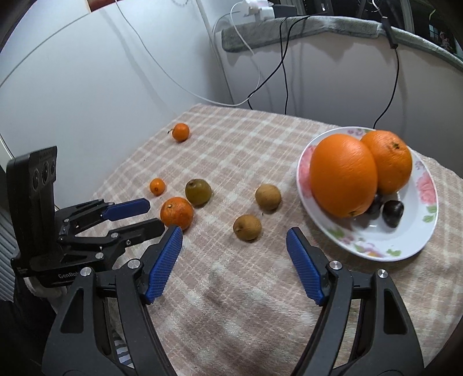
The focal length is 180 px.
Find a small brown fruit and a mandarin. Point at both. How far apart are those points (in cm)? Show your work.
Small brown fruit: pixel (248, 228), depth ≈ 16.2 cm
Mandarin: pixel (177, 213), depth ≈ 18.4 cm
Difference across the image ≈ 7.5 cm
Depth difference = 18.4 - 16.2 = 2.2 cm
Total distance = sqrt(difference across the image^2 + depth difference^2) = sqrt(7.5^2 + 2.2^2) = 7.8 cm
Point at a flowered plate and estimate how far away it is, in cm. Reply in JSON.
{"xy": [376, 251], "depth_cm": 10.0}
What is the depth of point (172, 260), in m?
0.10
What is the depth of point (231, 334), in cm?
11.2
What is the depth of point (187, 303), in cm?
14.0
